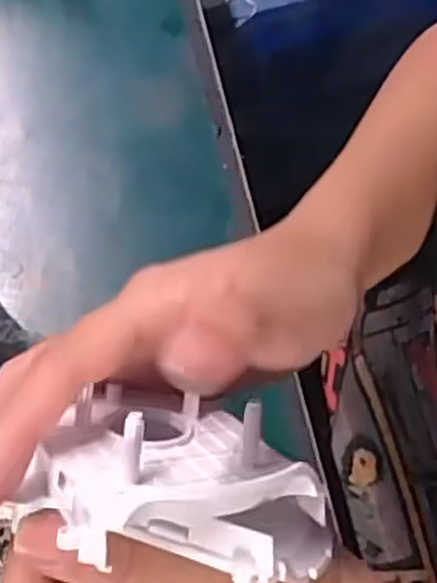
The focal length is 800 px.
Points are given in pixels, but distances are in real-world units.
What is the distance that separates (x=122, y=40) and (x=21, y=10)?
0.214ft

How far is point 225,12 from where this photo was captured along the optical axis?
642mm

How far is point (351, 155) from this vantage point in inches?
12.89

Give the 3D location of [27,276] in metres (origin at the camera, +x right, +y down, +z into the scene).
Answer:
(-0.099, -0.009, 0.413)

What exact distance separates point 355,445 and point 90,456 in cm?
22.6

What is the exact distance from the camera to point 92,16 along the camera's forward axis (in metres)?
0.466

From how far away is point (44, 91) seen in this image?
44.7 centimetres

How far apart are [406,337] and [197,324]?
0.655 feet

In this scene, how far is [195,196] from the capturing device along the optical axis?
42.2 cm

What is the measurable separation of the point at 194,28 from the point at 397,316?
0.664ft

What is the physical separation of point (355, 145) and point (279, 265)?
106mm

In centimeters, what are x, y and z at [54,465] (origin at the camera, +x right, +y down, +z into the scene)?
(-4.4, 4.6, 22.2)

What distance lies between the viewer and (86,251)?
41.4 cm

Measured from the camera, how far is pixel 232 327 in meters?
0.207

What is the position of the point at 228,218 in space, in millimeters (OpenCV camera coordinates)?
(5, -40, 422)

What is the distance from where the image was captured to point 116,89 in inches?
17.61

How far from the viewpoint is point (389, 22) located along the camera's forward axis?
0.697 metres

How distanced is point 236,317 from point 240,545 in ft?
0.181
